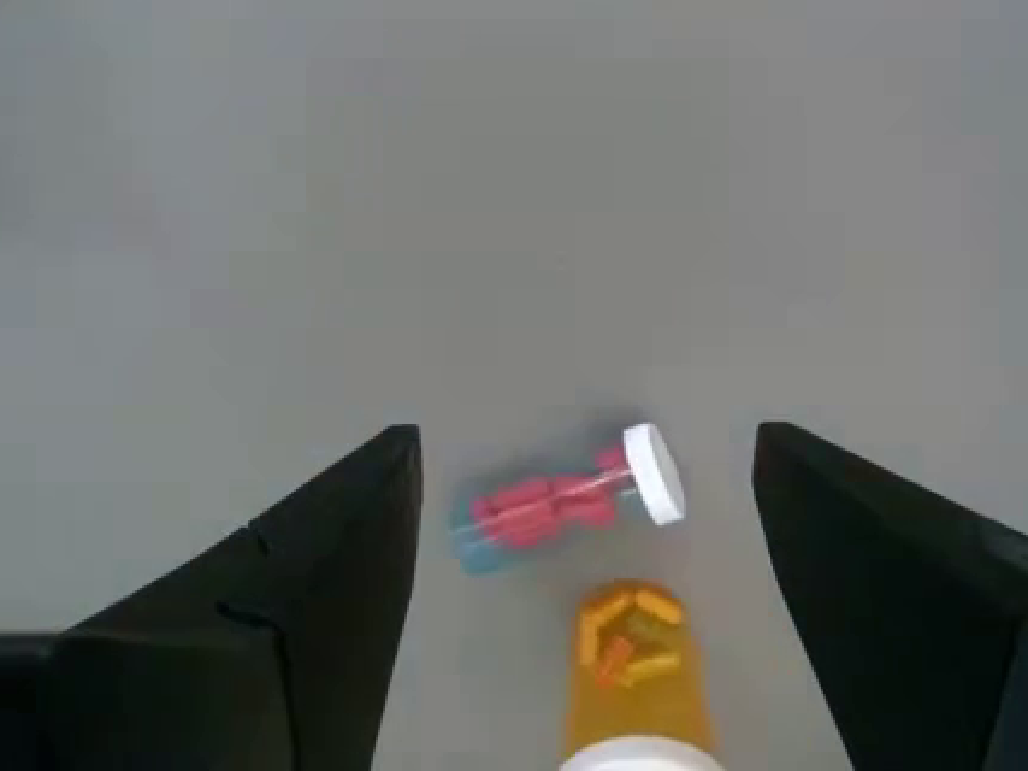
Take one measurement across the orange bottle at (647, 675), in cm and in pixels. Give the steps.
Actual size ≈ 4.1 cm
Opposite edges: (571, 675), (701, 675)
Apparent size = 701 - 571 = 130 px
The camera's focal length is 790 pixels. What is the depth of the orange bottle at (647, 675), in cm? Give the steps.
Distance = focal length × actual size / apparent size = 790 × 4.1 / 130 = 24.9 cm
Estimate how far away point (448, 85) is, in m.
0.188
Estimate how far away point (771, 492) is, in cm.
10.0
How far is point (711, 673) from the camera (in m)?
0.256
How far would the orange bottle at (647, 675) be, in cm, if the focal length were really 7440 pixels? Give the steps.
Distance = focal length × actual size / apparent size = 7440 × 4.1 / 130 = 234.6 cm
